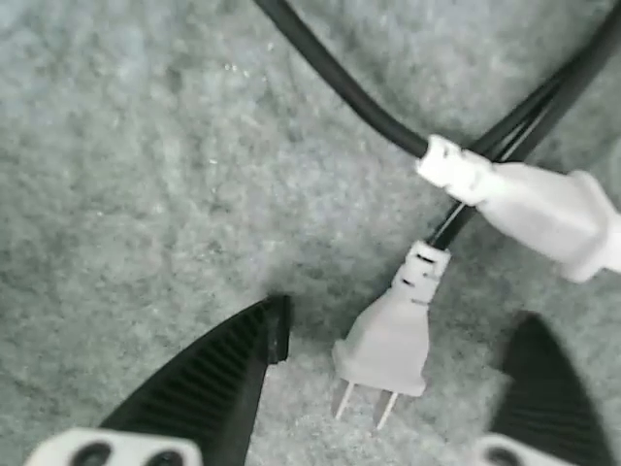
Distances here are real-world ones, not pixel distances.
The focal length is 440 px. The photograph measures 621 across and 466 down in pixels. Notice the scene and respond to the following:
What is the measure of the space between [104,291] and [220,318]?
3.1 cm

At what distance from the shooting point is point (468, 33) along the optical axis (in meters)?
0.087

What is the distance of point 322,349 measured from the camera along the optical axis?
123 millimetres

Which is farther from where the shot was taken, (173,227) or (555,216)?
(173,227)

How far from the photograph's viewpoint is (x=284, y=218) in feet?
0.347

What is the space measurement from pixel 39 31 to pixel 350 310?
0.309 feet

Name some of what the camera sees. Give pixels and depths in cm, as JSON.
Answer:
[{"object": "pale two-prong plug", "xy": [387, 346], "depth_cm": 10.9}]

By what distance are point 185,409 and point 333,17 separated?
3.21 inches

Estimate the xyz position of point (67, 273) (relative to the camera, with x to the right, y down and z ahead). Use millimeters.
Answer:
(-65, 10, 114)

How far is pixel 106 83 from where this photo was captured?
9.3 cm

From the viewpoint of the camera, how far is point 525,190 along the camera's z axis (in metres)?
0.085

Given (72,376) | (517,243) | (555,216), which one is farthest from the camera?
(72,376)

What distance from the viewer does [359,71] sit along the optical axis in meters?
0.091

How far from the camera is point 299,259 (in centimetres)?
11.0

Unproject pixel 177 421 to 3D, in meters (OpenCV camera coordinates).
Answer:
(-0.027, 0.035, 0.082)

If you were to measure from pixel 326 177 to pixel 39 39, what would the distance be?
6.6 centimetres

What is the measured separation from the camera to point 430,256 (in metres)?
0.104

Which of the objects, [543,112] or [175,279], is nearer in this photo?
[543,112]
